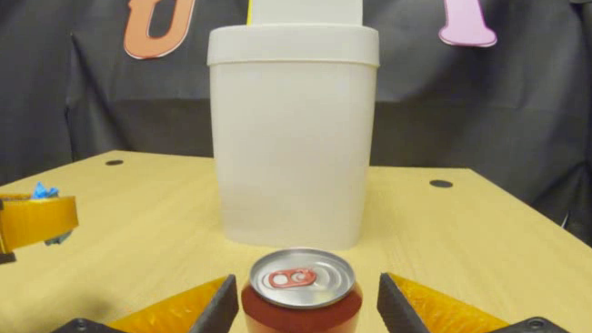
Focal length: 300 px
From the viewpoint of this photo, the spot at 496,114 is 65 centimetres away.
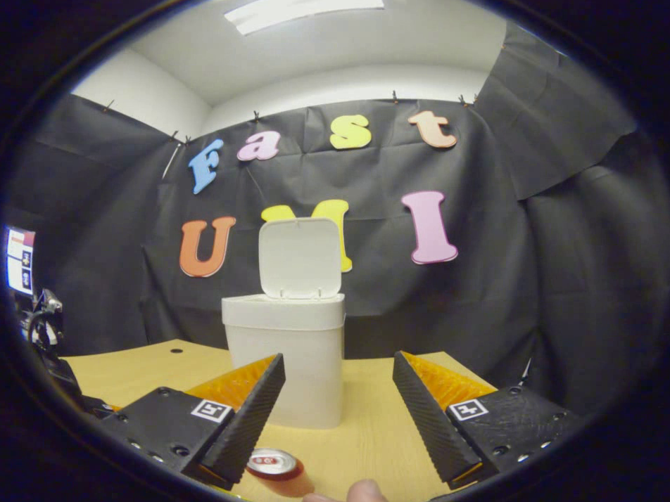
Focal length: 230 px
From the viewpoint of this photo, the spot at 459,197 is 73 centimetres away.
